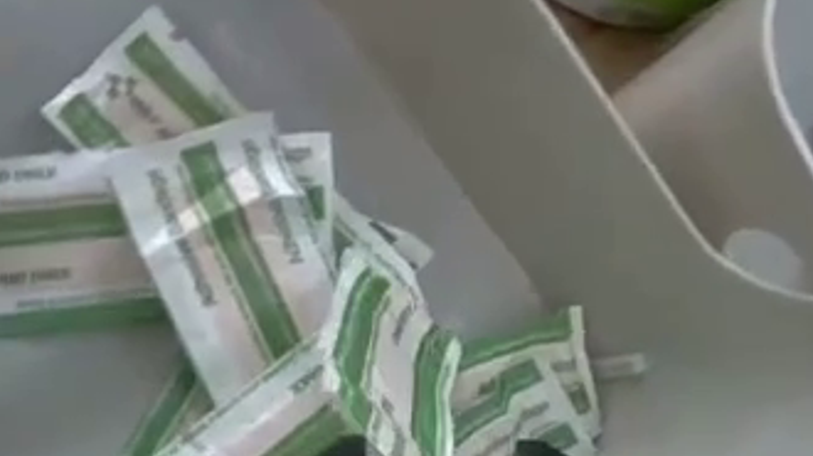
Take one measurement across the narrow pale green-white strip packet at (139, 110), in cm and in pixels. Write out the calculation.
True size: about 3.0 cm
Opposite edges: (99, 147), (201, 55)
Size in the image = sqrt((201 - 99)^2 + (147 - 55)^2) = 137 px
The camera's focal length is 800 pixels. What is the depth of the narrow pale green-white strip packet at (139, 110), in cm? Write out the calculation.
Distance = focal length * true size / size in the image = 800 * 3.0 / 137 = 17.5 cm
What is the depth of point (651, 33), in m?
0.22
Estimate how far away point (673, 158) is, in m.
0.16
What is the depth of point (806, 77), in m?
0.24
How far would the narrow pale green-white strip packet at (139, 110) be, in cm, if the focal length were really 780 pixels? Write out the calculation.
Distance = focal length * true size / size in the image = 780 * 3.0 / 137 = 17.1 cm
